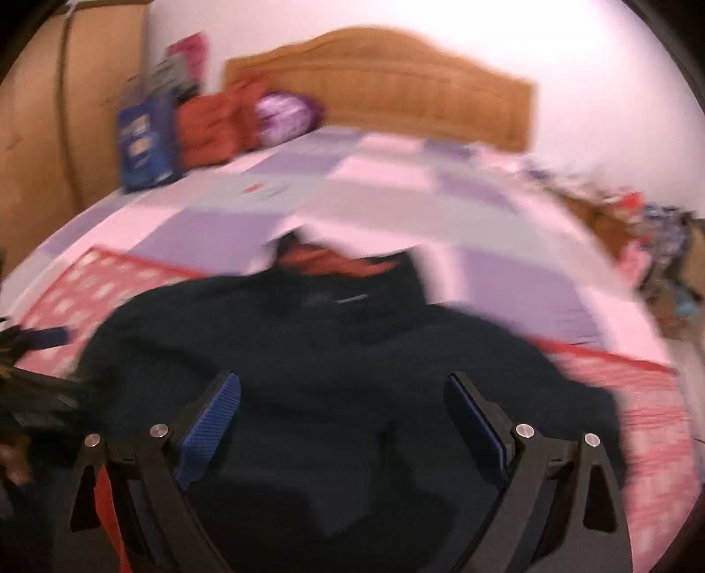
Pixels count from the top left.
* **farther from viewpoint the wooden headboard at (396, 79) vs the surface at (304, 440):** wooden headboard at (396, 79)
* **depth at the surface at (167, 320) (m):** 0.260
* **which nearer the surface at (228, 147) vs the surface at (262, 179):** surface at (262, 179)
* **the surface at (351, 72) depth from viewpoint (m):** 1.208
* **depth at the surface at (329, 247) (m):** 0.370
